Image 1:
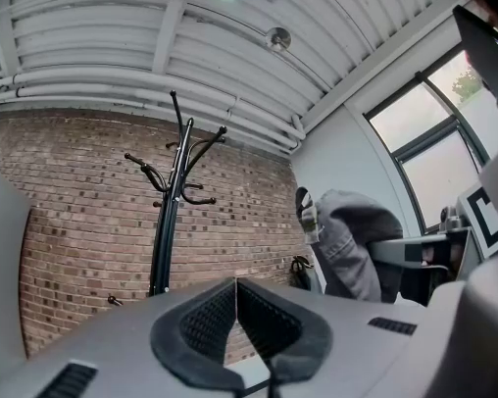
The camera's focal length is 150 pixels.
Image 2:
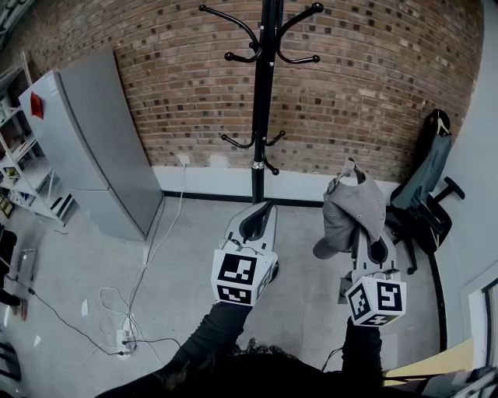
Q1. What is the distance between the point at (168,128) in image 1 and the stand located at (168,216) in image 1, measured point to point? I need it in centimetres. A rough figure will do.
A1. about 131cm

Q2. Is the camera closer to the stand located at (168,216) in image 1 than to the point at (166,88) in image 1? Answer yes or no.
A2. yes

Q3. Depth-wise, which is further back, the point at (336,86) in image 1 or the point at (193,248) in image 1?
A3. the point at (336,86) in image 1

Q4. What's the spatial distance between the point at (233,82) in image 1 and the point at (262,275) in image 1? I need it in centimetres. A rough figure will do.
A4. about 197cm

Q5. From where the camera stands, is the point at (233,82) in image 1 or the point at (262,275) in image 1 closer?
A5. the point at (262,275) in image 1

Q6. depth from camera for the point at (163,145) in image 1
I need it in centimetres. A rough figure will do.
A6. about 115cm

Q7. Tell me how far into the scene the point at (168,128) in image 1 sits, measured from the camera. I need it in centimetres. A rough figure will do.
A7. about 126cm

